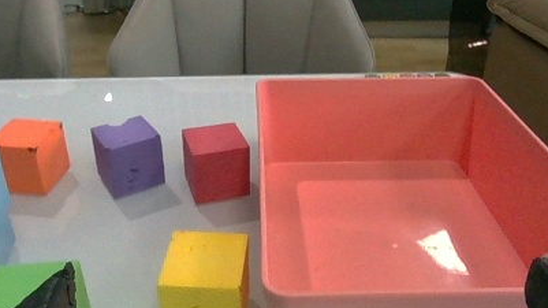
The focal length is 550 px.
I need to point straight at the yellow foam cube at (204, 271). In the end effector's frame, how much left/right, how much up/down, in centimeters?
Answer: You'd move 3 cm left and 20 cm down.
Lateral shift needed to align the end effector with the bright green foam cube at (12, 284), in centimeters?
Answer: My estimate is 16 cm left.
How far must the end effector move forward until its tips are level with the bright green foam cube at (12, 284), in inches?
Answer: Looks like 8 in.
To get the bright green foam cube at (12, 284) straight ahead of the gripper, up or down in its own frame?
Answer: It's down in the gripper's frame.
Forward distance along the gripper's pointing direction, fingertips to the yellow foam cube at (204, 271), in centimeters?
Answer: 22 cm forward.
